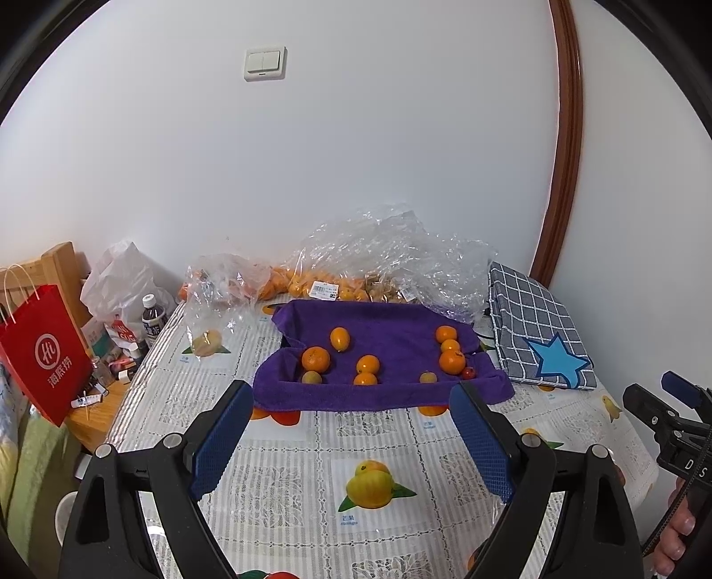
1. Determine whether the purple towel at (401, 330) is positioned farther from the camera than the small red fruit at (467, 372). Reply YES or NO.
YES
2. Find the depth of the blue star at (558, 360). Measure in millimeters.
about 420 millimeters
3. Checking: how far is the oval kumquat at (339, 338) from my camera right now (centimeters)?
about 43.5 centimeters
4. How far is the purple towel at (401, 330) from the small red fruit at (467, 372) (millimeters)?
about 154 millimeters
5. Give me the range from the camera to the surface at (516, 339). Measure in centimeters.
about 47.7 centimeters
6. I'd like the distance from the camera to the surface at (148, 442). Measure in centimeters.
about 25.1 centimeters
